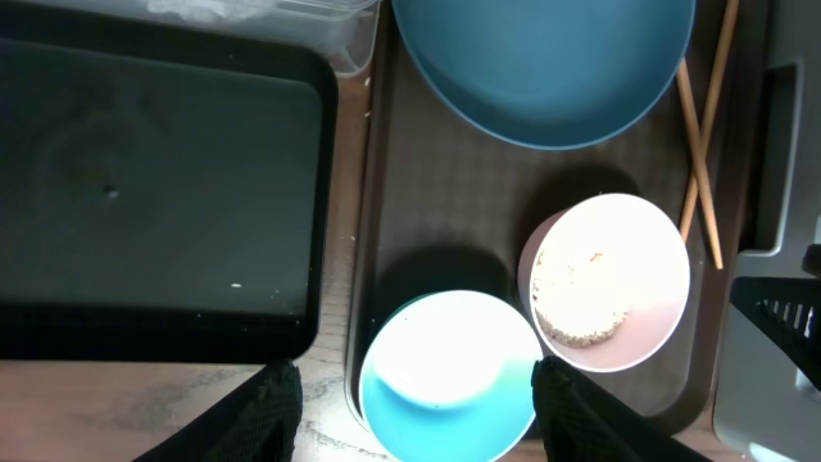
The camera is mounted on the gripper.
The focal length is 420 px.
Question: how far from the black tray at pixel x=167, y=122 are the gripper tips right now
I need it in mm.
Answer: About 247 millimeters

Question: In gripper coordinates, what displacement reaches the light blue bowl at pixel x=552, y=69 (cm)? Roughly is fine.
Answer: Right: 10 centimeters / up: 4 centimeters / forward: 25 centimeters

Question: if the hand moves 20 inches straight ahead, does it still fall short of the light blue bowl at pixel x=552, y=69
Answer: No

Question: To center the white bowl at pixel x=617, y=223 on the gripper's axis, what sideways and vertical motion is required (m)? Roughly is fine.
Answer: Right: 0.15 meters / down: 0.05 meters

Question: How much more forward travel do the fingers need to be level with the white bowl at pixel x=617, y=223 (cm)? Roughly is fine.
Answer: About 20 centimeters

